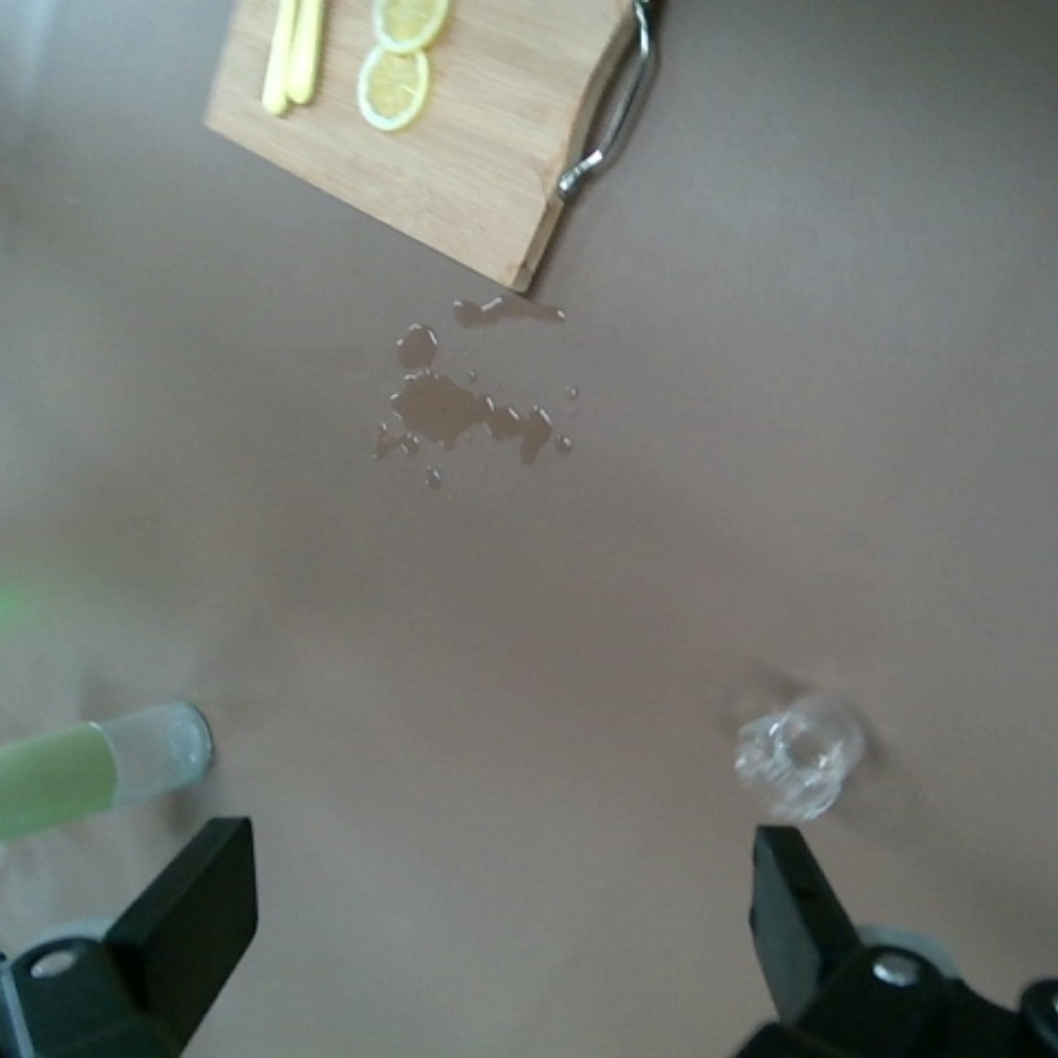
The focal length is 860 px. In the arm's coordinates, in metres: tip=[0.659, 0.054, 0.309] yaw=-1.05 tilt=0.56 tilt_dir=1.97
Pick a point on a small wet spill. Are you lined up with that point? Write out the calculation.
Small wet spill: pixel (505, 307)
Where the gripper would land: (871, 620)
Gap right in the image ≈ -0.221 m
Gap up in the image ≈ 0.182 m
Image right, in the arm's axes = (cos(yaw), sin(yaw)) = (cos(-1.05), sin(-1.05)) = (0.498, -0.867)
Image up, in the arm's axes = (-sin(yaw), cos(yaw)) = (0.867, 0.498)
Move = gap right × image right + gap up × image up = -0.221 × (0.498, -0.867) + 0.182 × (0.867, 0.498) = (0.048, 0.282) m
Goal = tip + move = (0.659, 0.054) + (0.048, 0.282) = (0.707, 0.336) m
Length of the move = √(0.048² + 0.282²) = 0.286 m
Lined up (within 0.02 m)? 0.286 ≥ 0.02, so no
